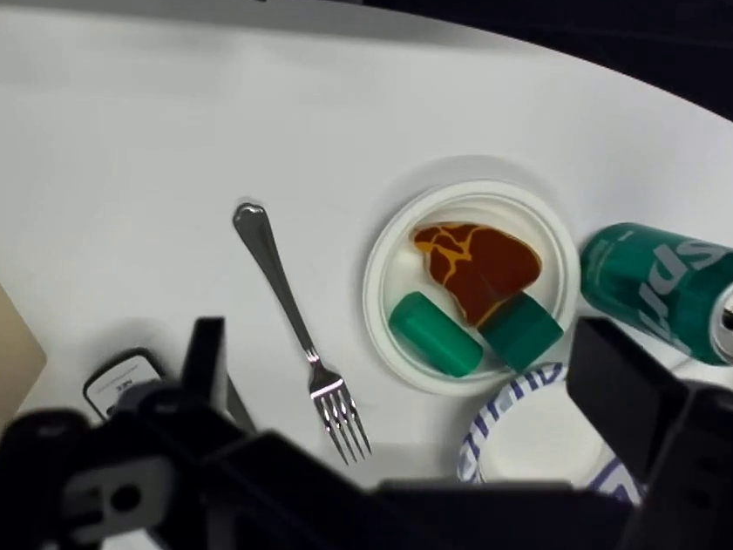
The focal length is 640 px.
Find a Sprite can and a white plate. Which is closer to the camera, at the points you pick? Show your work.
Sprite can: pixel (663, 284), depth: about 38.1 cm
White plate: pixel (379, 302), depth: about 43.0 cm
Depths: 38.1 < 43.0
Closer: Sprite can
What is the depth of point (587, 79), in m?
0.421
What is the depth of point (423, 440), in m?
0.472
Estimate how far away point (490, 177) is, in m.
0.429
